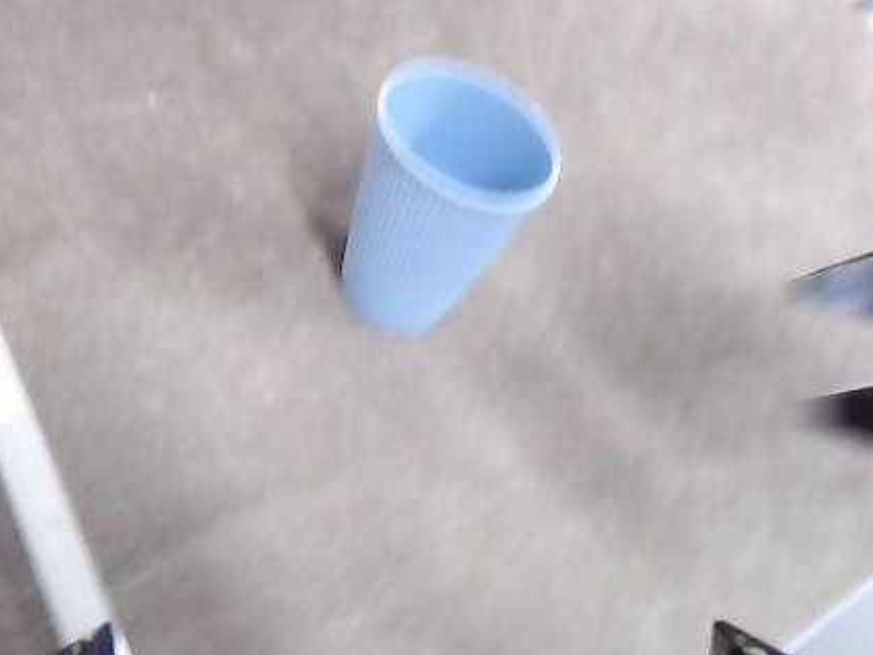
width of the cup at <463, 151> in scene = 74 millimeters
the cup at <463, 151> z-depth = 449 millimeters
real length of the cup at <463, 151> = 122 millimeters
